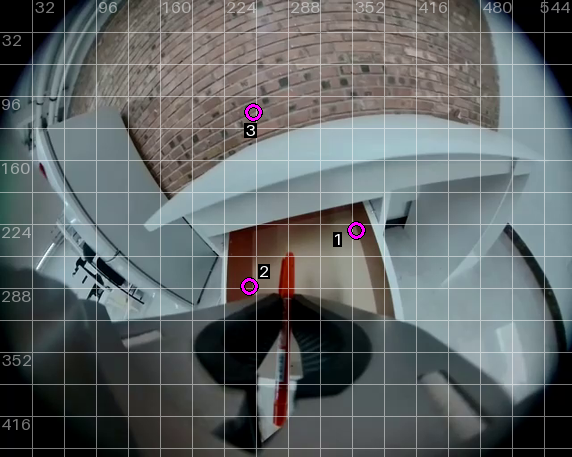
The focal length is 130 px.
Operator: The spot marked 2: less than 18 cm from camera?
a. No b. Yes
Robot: a.
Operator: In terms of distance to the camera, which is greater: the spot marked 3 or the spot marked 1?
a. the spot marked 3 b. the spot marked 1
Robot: a.
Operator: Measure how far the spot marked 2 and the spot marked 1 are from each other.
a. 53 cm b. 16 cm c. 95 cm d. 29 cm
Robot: d.
